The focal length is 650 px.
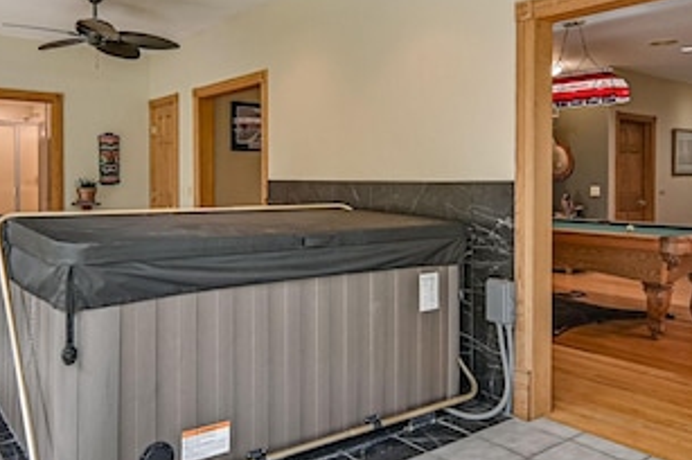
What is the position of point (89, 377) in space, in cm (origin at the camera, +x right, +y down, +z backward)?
(-86, 49, -224)

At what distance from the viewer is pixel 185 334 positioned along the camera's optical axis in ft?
8.08

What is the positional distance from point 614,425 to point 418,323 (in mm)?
1098

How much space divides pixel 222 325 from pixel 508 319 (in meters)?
1.53

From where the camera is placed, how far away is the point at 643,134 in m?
8.93

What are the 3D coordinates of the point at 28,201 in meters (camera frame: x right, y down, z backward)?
(-4.62, -0.42, -9.67)

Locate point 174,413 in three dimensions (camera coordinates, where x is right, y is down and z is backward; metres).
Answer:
(-0.63, 0.68, -2.46)

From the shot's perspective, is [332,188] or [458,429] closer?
[458,429]

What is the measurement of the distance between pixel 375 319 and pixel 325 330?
29 centimetres

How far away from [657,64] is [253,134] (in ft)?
16.4

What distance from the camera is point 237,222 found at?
3.16m

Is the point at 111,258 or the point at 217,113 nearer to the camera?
the point at 111,258

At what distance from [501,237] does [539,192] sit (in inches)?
12.3

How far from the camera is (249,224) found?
121 inches

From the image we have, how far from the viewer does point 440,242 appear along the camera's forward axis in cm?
332

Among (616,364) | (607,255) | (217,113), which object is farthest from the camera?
(217,113)

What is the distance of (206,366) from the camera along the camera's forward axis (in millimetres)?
2529

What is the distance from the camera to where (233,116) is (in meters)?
7.39

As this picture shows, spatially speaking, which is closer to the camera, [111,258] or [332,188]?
[111,258]

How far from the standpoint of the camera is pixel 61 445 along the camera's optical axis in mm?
2270

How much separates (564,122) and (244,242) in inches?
302

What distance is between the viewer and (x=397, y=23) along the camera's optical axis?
412 cm

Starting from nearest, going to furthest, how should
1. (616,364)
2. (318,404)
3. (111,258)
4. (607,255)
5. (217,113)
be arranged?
(111,258) < (318,404) < (616,364) < (607,255) < (217,113)
